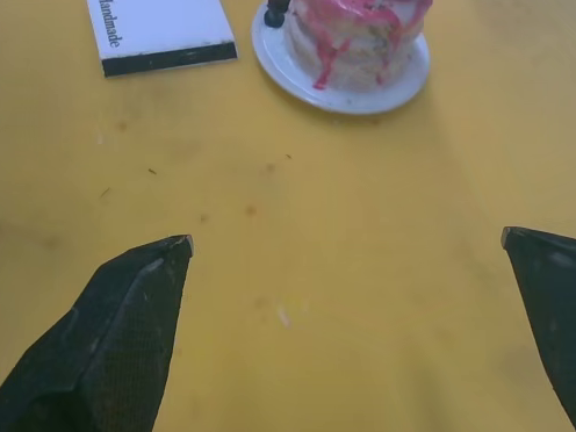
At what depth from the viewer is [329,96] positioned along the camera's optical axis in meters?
0.291

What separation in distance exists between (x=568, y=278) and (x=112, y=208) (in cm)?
22.7

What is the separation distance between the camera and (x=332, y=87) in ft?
0.966

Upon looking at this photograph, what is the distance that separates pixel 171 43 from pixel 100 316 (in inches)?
10.59

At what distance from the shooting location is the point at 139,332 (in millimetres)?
75

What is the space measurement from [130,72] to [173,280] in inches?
9.22

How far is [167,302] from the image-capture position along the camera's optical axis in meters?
0.088

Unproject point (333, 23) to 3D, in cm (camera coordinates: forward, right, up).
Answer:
(25.7, 2.7, 11.2)

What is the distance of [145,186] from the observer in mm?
259

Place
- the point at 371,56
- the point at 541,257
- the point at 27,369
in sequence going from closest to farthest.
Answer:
1. the point at 27,369
2. the point at 541,257
3. the point at 371,56

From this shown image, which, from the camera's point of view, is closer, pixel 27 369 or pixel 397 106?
pixel 27 369

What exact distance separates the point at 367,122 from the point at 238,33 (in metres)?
0.111

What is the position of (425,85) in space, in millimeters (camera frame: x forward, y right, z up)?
(324, 101, 96)

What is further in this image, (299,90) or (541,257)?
(299,90)

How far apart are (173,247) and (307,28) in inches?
8.73

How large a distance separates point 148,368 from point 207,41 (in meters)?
0.269

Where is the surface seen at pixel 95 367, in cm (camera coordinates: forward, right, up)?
(6.2, -2.5, -2.0)

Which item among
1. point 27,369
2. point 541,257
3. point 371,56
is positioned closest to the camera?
point 27,369

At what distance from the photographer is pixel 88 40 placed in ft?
0.973

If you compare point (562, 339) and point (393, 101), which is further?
point (393, 101)

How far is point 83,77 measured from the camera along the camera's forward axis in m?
0.285

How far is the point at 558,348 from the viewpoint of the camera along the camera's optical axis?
0.263ft

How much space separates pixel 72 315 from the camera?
0.227ft
